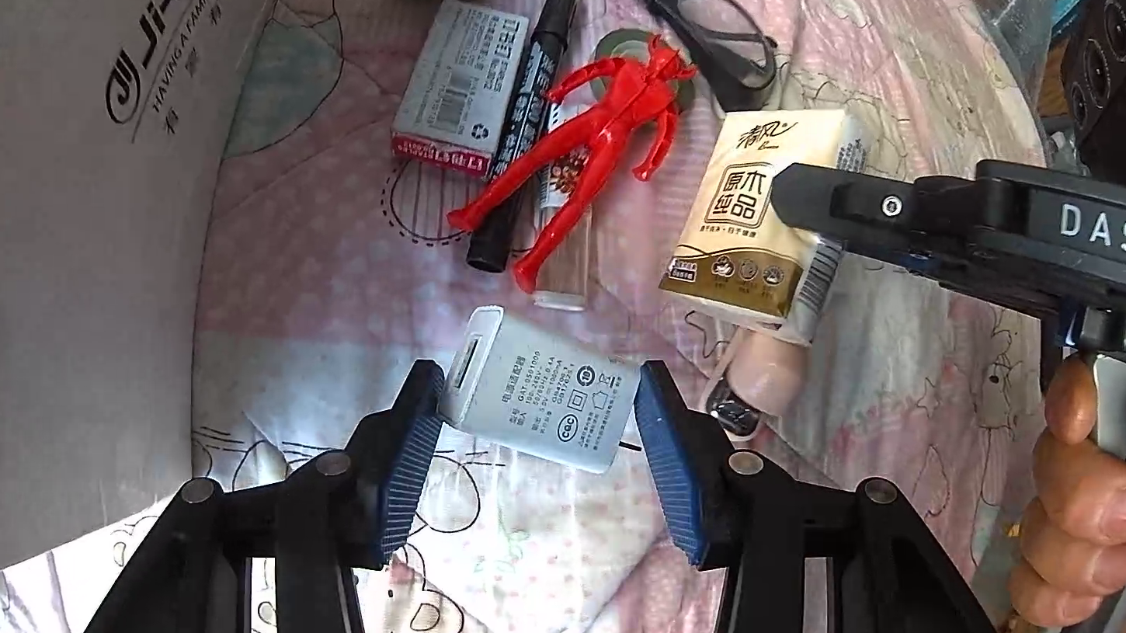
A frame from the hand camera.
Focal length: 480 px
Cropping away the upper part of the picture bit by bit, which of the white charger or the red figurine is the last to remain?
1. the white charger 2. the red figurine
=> 1
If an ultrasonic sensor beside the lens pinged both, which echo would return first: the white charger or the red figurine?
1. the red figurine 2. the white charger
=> 2
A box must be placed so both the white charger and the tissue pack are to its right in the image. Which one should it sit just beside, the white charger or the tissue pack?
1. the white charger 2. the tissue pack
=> 1
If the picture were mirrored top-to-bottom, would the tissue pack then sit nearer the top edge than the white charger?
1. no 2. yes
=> 1
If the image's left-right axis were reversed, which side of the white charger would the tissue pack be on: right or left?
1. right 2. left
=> 2
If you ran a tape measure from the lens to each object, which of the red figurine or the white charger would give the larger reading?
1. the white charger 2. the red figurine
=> 2
